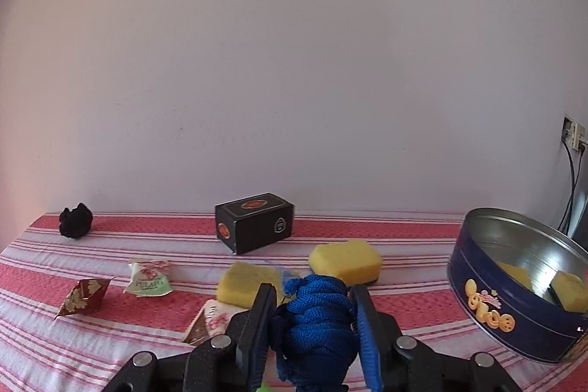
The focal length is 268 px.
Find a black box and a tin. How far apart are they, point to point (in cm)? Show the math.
Black box: at (256, 221), depth ≈ 30.8 cm
Tin: at (521, 316), depth ≈ 17.5 cm
Offset in the image plane ≈ 26.8 cm
Depth offset = 30.8 - 17.5 = 13.3 cm
Straight-line distance = √(offset in the image plane² + depth offset²) = √(26.8² + 13.3²) = 29.9 cm
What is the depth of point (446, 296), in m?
0.265
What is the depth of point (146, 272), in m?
0.228
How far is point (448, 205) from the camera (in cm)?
48.6
